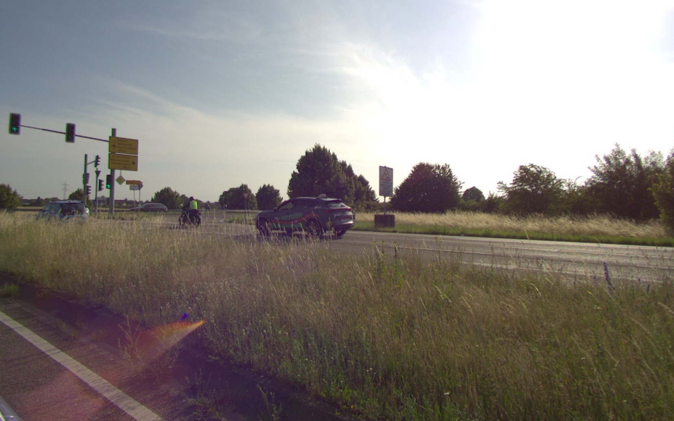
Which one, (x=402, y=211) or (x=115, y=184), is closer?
(x=115, y=184)

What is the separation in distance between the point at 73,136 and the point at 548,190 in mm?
38485

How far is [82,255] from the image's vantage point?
25.3 feet

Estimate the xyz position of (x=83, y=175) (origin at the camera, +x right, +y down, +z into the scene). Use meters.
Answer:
(-31.15, -4.22, 48.35)

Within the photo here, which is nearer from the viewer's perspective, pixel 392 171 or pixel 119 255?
pixel 119 255

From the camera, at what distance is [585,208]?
35.1 metres

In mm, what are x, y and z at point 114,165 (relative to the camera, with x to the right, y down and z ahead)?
(-18583, -3645, 32970)

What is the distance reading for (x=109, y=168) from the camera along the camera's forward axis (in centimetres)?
3266

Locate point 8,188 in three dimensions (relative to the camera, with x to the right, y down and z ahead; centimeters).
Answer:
(-5575, -365, 6597)

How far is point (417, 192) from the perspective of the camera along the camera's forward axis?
201 ft

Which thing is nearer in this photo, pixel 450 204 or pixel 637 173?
pixel 637 173

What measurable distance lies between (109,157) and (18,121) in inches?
262

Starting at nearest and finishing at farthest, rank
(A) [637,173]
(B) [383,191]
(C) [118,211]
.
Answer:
(B) [383,191] < (A) [637,173] < (C) [118,211]

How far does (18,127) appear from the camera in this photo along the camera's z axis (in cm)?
2744

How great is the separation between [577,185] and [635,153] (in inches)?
197

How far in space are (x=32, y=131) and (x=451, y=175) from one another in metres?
52.2

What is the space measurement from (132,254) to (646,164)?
137ft

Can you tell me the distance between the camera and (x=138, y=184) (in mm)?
32971

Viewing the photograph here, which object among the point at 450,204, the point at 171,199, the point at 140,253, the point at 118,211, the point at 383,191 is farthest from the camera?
the point at 171,199

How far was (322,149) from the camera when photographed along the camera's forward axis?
41827mm

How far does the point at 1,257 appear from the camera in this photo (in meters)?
8.34

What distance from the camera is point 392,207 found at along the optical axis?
6396 centimetres

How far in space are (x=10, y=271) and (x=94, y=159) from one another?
45.8 metres
